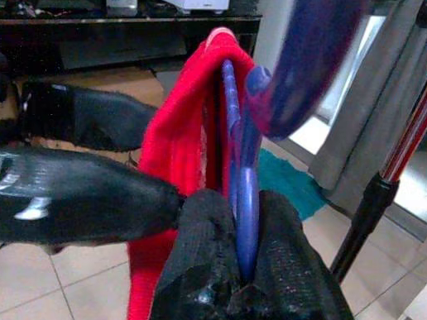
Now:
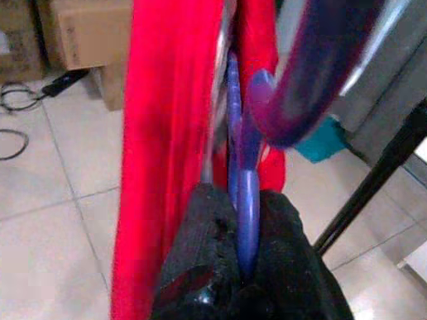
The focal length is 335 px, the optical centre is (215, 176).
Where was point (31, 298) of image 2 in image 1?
out of view
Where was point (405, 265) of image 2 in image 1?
[407, 319]
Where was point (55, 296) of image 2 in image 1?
out of view
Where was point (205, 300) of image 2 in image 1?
on the gripper
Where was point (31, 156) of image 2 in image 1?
[15, 248]
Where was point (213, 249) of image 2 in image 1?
on the gripper
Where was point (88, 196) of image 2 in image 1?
[75, 283]
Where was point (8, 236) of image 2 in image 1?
out of view
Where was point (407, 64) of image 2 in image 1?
[368, 123]
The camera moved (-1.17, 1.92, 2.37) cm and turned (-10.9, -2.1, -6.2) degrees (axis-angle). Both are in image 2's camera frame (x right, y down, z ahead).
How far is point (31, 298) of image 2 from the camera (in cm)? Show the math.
Same point in image 1: out of view, so can't triangulate
Depth by eye ≈ 81.2 cm
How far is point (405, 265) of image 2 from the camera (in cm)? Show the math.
Same point in image 1: (407, 319)
Lens distortion: small
With the camera's turn undone = (407, 319) rotated by (10.9, 2.1, 6.2) degrees = (398, 270)
Shift in x = 398 - 405 = -7 px, too small to triangulate
Depth by eye ≈ 104.4 cm
